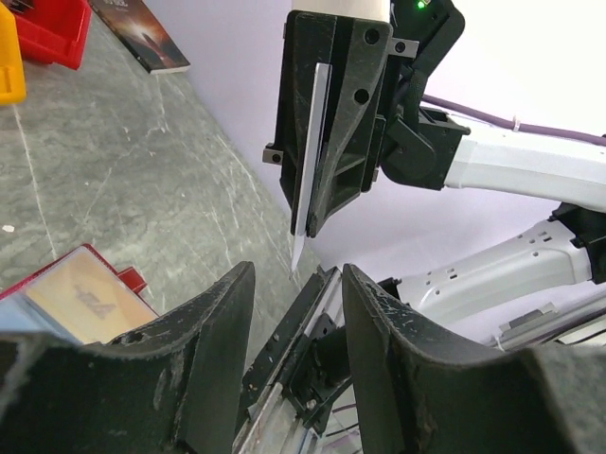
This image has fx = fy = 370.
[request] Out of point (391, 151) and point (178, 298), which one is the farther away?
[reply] point (178, 298)
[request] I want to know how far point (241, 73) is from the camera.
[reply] 0.726 m
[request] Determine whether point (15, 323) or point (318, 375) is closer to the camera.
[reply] point (15, 323)
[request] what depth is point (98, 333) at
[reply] 0.272 m
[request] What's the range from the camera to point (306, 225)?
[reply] 0.181 m
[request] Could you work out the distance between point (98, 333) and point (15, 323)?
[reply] 0.052 m
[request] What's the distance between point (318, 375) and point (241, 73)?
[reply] 0.572 m
